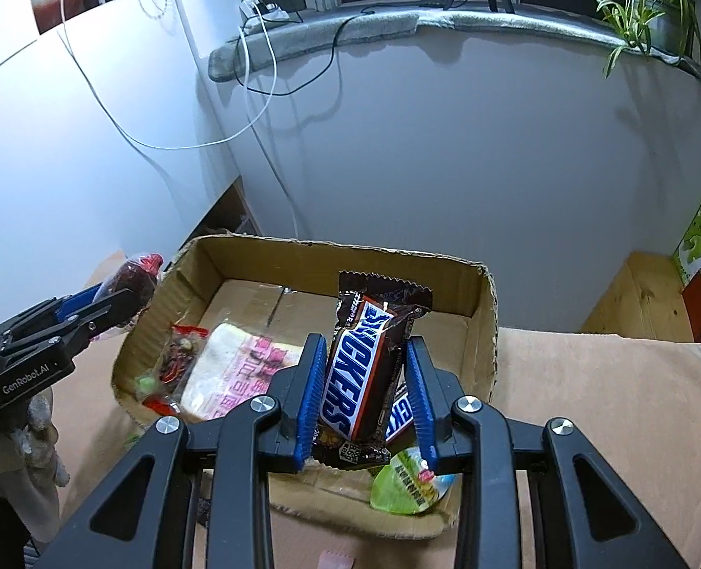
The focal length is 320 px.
How much distance separates the camera from the pink-and-white packet at (241, 375)? Tell me briefly.
20.4 centimeters, roughly.
How much distance separates the camera from the red-trimmed packet at (177, 351)? Tell me briefly.
22.4 centimeters, roughly.
How much distance separates the camera from the green jelly cup at (411, 478)? Tell me briefly.
15.6 centimeters, roughly.
How much distance separates the camera from the spot at pixel (374, 433)? Tell me briefly.
10.9 centimeters, roughly.
How much distance separates the camera from the spot at pixel (230, 174)? Tell me briefly.
69.5 centimeters, roughly.
How much distance separates the camera from the tan cloth-covered table at (604, 401)? Tell me briefly.
17.1 centimeters, roughly.
What's the additional depth of the spot at pixel (333, 5) compared with the spot at pixel (137, 331)? Tell me briefly.
I'd say 63.7 centimeters.
